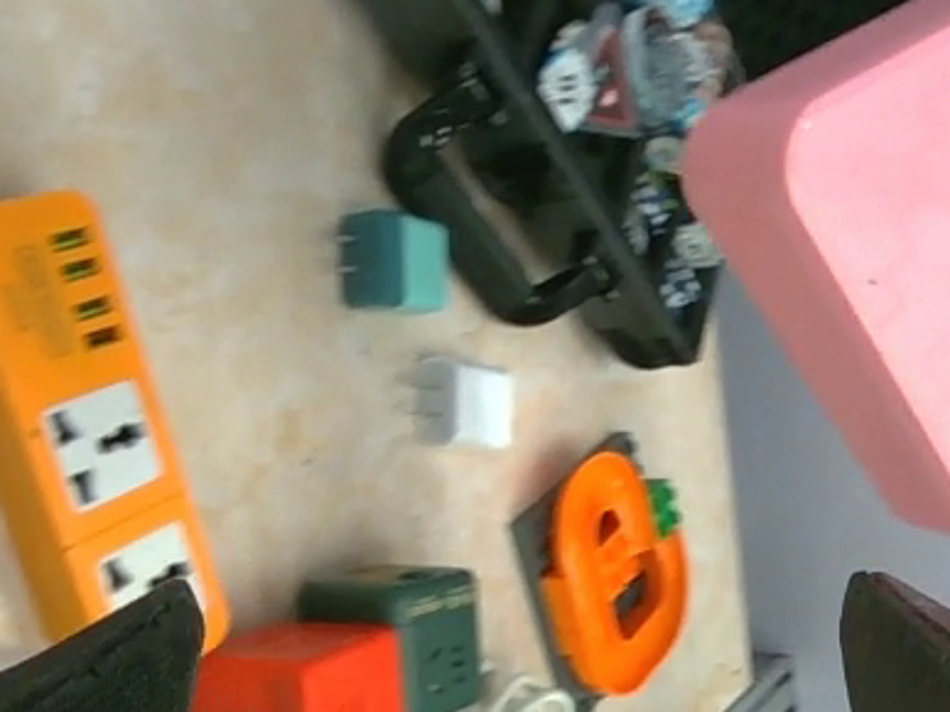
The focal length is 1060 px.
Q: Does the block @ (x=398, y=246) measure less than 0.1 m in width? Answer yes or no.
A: yes
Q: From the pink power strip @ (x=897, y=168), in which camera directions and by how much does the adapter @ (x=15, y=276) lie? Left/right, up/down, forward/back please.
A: left 0.227 m / down 0.006 m / forward 0.093 m
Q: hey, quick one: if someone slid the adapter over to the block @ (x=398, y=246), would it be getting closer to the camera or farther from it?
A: farther
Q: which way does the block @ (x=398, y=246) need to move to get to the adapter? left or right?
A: left
